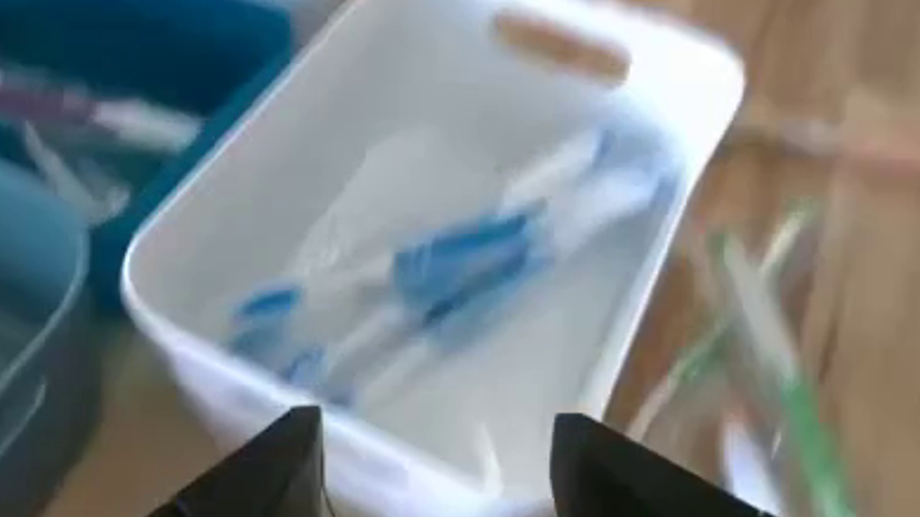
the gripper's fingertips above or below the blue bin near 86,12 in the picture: below
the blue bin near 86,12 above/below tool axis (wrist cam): up by 7.1cm
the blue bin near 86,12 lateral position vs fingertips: left by 14.2cm
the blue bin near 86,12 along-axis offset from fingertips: 27.9cm
